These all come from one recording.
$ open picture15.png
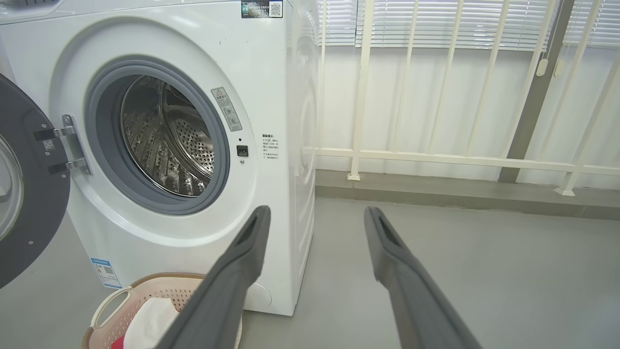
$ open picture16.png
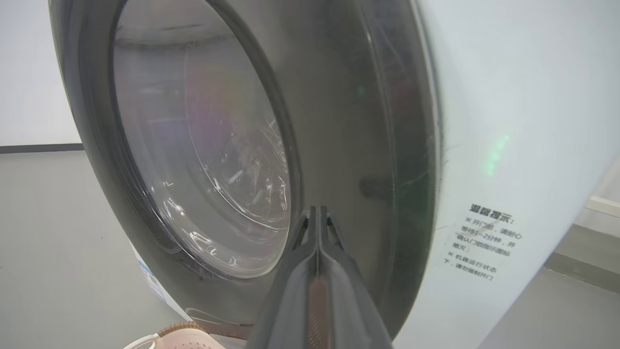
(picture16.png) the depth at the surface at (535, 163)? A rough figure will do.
14 centimetres
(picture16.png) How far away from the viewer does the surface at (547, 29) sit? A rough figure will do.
11 centimetres
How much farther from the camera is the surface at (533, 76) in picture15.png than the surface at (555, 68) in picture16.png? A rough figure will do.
109 centimetres
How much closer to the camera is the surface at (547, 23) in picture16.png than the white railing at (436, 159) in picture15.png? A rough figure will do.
125 centimetres
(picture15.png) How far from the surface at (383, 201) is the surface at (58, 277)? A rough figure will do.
145 centimetres
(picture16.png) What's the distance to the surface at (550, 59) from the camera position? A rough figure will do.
11 centimetres
